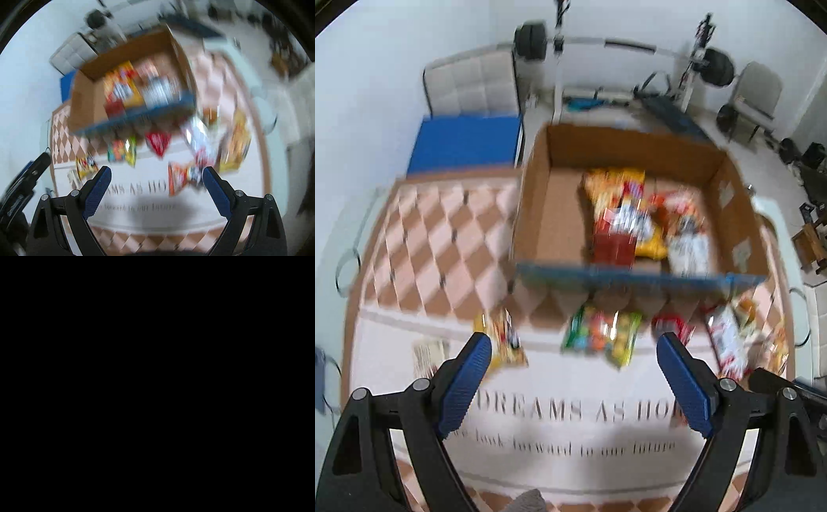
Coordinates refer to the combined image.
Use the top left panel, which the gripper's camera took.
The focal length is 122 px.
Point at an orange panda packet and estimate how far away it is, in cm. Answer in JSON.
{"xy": [178, 179], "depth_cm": 25.0}
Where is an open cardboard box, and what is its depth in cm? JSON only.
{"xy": [87, 102], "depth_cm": 35.0}
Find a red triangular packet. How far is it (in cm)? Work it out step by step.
Pixel: (158, 142)
Opposite edges: (145, 139), (168, 147)
Size in pixels = √((168 − 145)² + (147 − 139)²) = 24 px
Physical size ≈ 5.9 cm
Depth = focal length × physical size / size in pixels = 122 × 5.9 / 24 = 30.0 cm
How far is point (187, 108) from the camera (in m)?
0.253
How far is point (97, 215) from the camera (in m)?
0.316
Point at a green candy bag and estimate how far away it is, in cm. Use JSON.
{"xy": [122, 151], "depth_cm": 30.3}
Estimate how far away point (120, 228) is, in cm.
28.8
